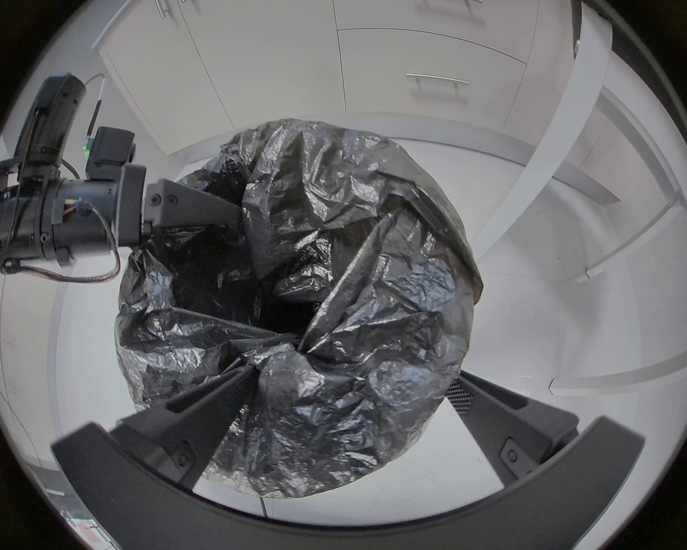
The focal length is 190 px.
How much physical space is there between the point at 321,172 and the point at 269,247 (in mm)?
57

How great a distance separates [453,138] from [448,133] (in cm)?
3.2

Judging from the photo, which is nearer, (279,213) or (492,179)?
(279,213)

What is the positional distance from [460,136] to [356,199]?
0.644m

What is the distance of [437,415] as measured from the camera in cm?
24.0

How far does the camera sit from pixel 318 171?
0.089 meters

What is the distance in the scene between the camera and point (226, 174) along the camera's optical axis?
0.132 m

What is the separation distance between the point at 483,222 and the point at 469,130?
0.310 metres

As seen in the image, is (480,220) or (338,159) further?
(480,220)

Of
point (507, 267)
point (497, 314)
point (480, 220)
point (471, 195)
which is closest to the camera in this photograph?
point (497, 314)

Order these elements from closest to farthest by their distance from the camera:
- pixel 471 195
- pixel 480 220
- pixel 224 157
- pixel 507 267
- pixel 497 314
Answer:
pixel 224 157 < pixel 497 314 < pixel 507 267 < pixel 480 220 < pixel 471 195

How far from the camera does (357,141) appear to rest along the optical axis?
0.088 metres

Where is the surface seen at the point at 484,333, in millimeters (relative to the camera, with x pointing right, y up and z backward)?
(251, -102, -273)

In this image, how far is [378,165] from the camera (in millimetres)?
79

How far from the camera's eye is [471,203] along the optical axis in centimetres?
38.3

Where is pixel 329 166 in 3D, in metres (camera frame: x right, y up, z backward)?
(-0.007, 0.057, -0.088)

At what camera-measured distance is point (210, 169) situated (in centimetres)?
12.7

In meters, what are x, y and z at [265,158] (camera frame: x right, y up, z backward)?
(-0.047, 0.071, -0.097)

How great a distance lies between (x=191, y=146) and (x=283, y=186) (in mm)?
842

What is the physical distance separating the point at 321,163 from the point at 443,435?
1.255 feet

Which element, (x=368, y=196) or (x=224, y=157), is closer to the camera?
(x=368, y=196)

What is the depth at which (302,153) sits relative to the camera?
0.302ft

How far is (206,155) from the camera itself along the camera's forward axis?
60.6cm
